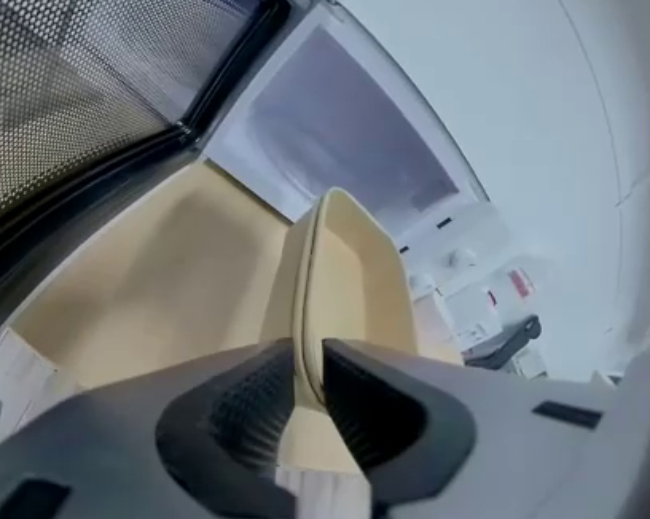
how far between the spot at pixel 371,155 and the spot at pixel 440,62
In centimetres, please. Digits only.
13.8
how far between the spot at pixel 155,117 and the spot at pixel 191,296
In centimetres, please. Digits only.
15.7
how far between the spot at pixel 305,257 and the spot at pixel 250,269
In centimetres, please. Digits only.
15.4
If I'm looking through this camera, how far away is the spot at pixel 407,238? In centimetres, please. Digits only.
37.9
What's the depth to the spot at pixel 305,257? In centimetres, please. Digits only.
13.7
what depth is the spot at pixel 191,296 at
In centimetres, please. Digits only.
20.0
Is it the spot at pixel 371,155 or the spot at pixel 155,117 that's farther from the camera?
spot at pixel 371,155
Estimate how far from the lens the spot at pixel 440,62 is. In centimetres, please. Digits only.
19.9
